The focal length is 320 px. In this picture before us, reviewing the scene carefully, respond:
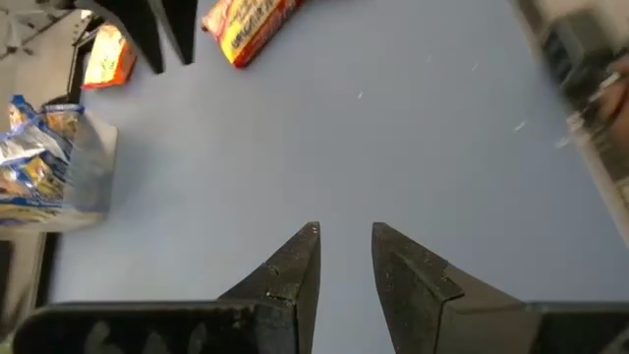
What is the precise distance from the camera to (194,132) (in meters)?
0.459

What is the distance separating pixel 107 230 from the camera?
48.0 centimetres

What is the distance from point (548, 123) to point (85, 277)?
61.1cm

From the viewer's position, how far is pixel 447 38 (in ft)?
1.088

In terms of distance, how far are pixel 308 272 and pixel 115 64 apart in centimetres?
63.5

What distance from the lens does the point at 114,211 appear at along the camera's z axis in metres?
0.485

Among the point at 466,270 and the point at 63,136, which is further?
the point at 63,136

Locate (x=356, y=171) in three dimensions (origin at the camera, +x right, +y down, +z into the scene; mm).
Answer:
(41, -9, 333)

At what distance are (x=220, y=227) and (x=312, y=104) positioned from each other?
18.5 centimetres

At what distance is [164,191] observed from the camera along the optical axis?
451mm

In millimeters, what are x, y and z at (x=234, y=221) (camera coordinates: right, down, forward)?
(-99, 50, 381)

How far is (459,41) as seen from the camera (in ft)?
1.065

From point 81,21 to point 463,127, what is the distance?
2.673 feet

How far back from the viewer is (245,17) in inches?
16.69

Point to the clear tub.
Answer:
(93, 172)

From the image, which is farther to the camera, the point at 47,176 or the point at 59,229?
the point at 59,229

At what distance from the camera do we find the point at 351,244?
313mm

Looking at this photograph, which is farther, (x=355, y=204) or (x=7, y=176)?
(x=7, y=176)
